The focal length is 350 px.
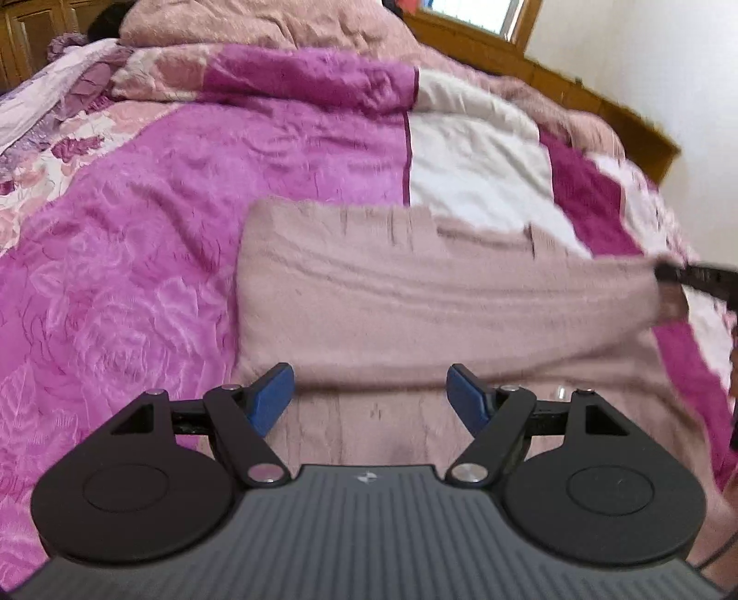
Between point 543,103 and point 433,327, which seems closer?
point 433,327

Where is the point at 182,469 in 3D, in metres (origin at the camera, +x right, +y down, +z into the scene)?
(-0.037, 0.036, 0.055)

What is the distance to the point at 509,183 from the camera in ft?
1.670

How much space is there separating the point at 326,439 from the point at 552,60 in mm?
3128

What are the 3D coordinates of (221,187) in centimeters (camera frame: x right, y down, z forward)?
(-15.0, -10.4, 31.7)

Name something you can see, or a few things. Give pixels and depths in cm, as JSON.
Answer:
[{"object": "magenta quilt", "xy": [138, 277], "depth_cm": 21.9}, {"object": "pink cardigan", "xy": [383, 424], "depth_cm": 18.8}, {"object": "sleeve", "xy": [461, 314], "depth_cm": 26.5}]

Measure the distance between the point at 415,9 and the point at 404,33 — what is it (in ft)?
5.001

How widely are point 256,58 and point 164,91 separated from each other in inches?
7.54

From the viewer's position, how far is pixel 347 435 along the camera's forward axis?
0.586 ft

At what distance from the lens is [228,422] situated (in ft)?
0.253

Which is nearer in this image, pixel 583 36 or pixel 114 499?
pixel 114 499

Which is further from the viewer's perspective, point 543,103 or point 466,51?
point 466,51

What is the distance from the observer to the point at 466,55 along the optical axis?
6.025ft

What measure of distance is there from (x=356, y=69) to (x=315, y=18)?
0.359 m

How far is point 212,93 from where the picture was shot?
0.506m

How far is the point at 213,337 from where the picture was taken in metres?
0.203

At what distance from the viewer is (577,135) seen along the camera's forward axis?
69.6 centimetres

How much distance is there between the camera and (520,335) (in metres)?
0.259
